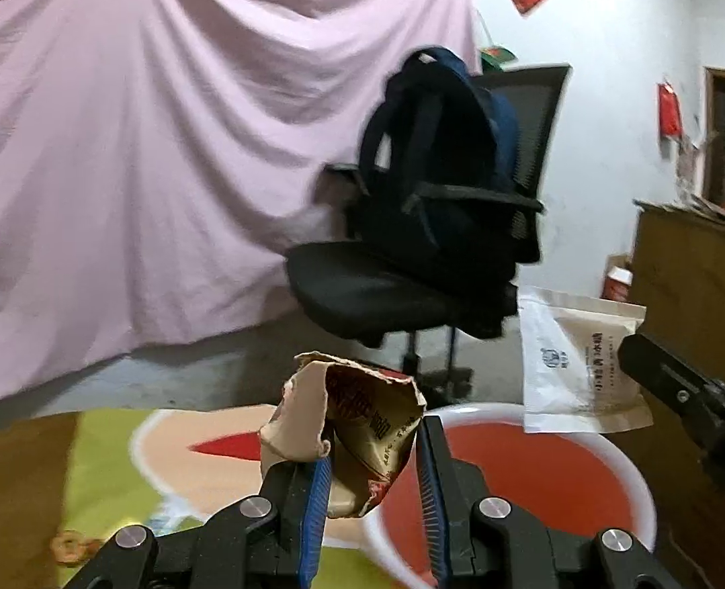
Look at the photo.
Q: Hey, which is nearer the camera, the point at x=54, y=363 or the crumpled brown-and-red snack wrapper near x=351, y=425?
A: Should be the crumpled brown-and-red snack wrapper near x=351, y=425.
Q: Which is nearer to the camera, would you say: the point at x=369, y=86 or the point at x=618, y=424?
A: It's the point at x=618, y=424.
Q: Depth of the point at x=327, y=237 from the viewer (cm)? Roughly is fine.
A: Looks like 112 cm.
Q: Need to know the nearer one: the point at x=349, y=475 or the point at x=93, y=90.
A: The point at x=349, y=475 is nearer the lens.
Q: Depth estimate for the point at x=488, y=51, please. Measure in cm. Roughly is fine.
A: Somewhere near 117 cm.
